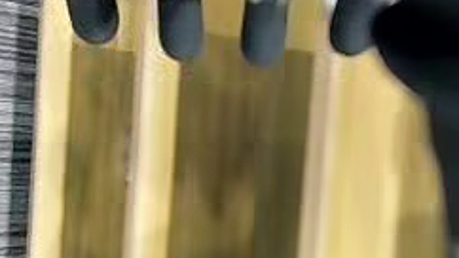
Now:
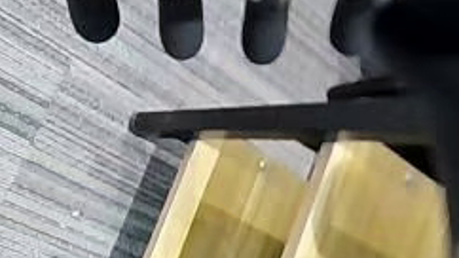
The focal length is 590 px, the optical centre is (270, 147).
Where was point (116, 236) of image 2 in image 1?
[11, 102]
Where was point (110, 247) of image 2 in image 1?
[10, 114]
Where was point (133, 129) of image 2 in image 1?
out of view
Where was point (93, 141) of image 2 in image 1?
out of view
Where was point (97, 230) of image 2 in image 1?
out of view
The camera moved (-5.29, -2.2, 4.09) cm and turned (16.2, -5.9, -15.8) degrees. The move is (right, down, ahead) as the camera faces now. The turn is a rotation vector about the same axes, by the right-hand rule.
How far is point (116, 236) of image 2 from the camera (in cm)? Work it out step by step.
Same point in image 1: (11, 102)
Lens distortion: small
With the camera's turn undone = (11, 102) rotated by (-16.2, 5.9, 15.8) degrees = (78, 208)
Parallax in x = 78 - 116 = -38 px
Pixels from centre = 78 - 270 = -192 px
Depth = (focal length * move right - pixels from centre * move ahead) / parallax = (590 * (-5.29) - (-192) * 4.09) / (-38) = (-3121.1 - (-785.28)) / (-38) = -2335.82 / (-38) = 61.5 cm
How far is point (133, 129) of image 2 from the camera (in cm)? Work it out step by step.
Same point in image 1: out of view, so can't triangulate
Estimated depth ≈ 61.9 cm
